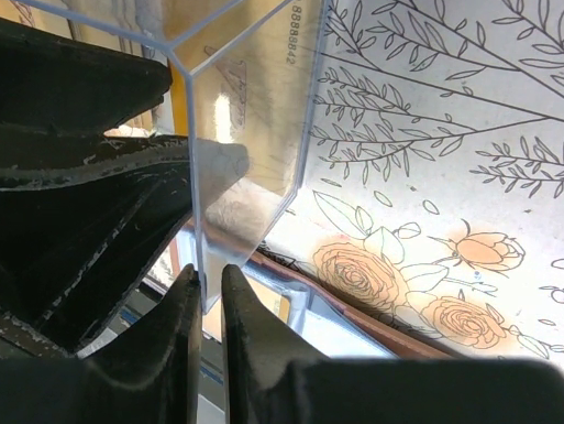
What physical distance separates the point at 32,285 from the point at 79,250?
1.4 centimetres

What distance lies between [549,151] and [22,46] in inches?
5.56

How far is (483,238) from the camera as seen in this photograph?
0.156 metres

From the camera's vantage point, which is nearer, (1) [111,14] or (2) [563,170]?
(2) [563,170]

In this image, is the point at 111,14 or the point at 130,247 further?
the point at 111,14

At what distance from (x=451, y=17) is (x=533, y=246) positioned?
0.072 m

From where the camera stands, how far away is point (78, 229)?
11.4 cm

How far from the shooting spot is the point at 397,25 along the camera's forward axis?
4.93 inches

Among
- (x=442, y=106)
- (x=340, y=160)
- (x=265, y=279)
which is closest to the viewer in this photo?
(x=442, y=106)

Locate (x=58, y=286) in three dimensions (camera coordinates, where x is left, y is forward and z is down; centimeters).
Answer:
(5.5, 11.1, 1.8)

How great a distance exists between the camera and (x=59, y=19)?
17.9 centimetres

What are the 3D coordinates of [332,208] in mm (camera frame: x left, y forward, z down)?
(-18, 182, -1)

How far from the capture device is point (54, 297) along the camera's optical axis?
0.359 ft

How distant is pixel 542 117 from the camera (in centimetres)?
12.3

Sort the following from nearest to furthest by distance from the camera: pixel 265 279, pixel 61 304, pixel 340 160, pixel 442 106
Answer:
pixel 61 304 → pixel 442 106 → pixel 340 160 → pixel 265 279

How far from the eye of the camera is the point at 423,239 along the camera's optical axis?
0.169 metres

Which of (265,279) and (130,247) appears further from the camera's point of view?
(265,279)

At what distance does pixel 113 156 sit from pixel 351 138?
0.266ft

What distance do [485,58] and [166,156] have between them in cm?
8.1

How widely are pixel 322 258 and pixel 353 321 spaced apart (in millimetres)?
30

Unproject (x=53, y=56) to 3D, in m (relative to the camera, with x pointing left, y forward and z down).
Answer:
(0.067, 0.131, -0.046)

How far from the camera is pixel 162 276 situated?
12.04 inches

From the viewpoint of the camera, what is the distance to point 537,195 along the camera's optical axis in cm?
13.8
